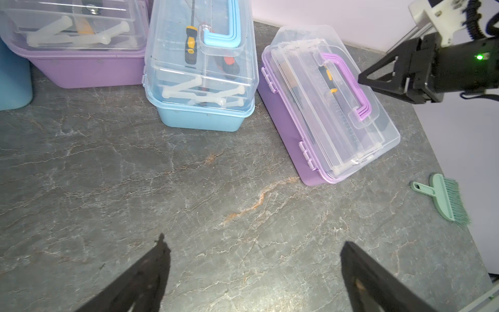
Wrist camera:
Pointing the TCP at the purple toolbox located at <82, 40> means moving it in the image up.
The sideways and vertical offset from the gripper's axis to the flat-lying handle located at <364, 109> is 22.3 centimetres right and 0.5 centimetres up.
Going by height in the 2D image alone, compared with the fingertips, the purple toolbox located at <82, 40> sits higher.
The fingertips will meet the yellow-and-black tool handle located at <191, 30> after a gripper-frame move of 8.1 centimetres left, 12.1 centimetres up and 22.3 centimetres forward.
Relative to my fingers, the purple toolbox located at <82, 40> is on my left.
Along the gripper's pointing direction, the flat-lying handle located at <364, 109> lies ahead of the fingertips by 27.9 centimetres.
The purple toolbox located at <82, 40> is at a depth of 22.2 centimetres.
